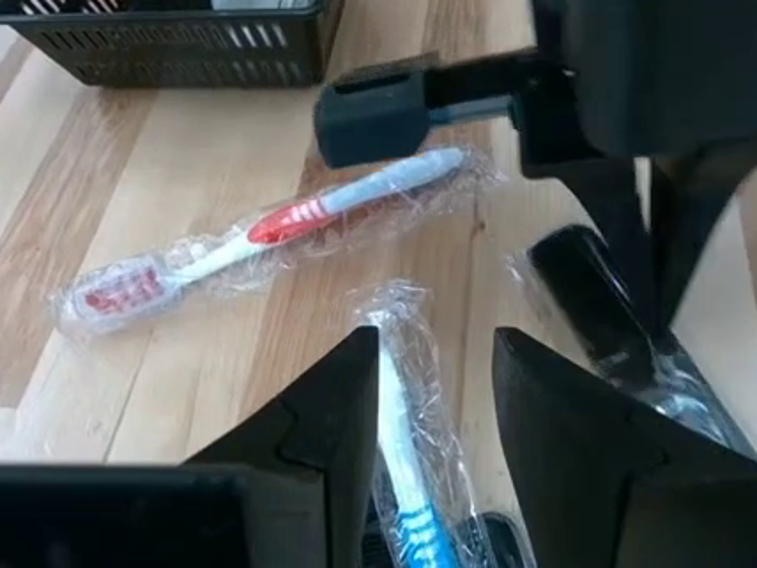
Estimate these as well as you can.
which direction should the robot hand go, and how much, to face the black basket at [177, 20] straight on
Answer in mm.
95 mm left / 62 mm up

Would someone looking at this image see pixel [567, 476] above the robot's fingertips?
no

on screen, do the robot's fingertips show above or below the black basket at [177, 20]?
below

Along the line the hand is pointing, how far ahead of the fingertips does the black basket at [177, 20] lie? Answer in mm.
158 mm

